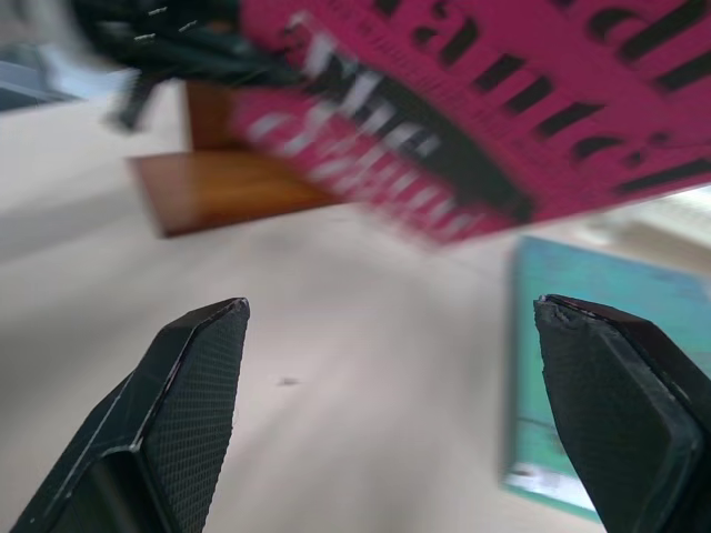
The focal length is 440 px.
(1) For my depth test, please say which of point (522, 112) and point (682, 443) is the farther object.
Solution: Point (522, 112).
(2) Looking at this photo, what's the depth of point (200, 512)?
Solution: 7.1 cm.
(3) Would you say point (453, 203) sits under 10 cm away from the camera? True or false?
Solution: False.
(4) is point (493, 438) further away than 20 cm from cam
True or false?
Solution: True.
